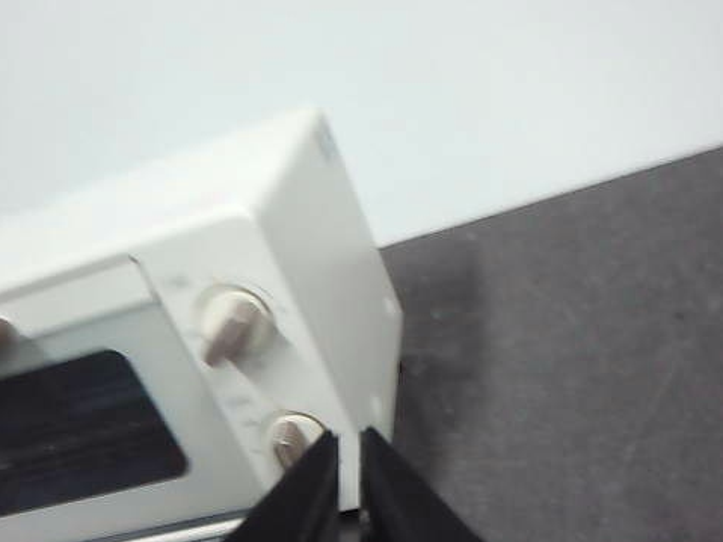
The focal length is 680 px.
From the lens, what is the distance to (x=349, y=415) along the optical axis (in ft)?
1.125

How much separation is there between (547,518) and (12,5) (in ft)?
2.245

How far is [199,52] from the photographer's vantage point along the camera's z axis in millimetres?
693

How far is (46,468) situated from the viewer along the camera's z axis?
0.382 metres

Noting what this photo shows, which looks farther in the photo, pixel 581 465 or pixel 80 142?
pixel 80 142

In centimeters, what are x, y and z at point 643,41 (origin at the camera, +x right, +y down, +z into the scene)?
(26.7, -21.7, 66.0)

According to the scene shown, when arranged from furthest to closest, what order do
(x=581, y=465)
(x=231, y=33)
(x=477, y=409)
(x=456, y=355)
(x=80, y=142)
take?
1. (x=80, y=142)
2. (x=231, y=33)
3. (x=456, y=355)
4. (x=477, y=409)
5. (x=581, y=465)

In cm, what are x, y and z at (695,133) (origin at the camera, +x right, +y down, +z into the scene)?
(33.3, -13.7, 69.4)

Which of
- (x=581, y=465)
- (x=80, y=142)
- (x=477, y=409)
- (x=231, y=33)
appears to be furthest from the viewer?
(x=80, y=142)

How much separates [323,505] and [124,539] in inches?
14.13

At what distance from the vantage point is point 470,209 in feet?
2.447

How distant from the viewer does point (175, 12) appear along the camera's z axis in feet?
2.226

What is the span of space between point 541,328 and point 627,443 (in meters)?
0.143

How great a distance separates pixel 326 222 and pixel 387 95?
0.337 meters

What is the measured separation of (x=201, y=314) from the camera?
32.2 cm

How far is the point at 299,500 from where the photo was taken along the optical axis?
0.301 feet

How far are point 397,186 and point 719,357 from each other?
1.297ft

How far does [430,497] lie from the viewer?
0.094 meters

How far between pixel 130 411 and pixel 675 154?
59.3 centimetres

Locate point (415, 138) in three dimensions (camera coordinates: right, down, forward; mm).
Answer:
(57, -139, 715)

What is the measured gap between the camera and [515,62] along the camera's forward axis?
0.676m

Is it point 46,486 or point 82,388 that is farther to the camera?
point 46,486
